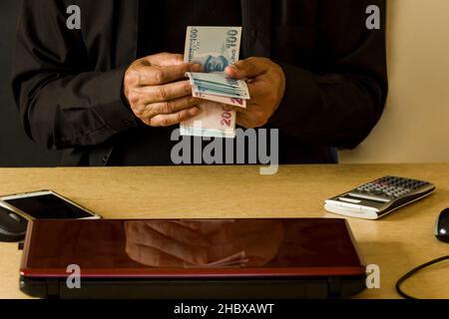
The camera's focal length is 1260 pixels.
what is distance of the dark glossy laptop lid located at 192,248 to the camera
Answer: 139.6 centimeters
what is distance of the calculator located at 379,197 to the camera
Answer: 159.9 centimeters
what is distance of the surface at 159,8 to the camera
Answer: 194.1 centimeters
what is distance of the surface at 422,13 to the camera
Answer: 220.9 centimeters
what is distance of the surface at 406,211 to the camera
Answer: 160.0 centimeters
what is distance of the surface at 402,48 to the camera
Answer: 222.5 centimeters
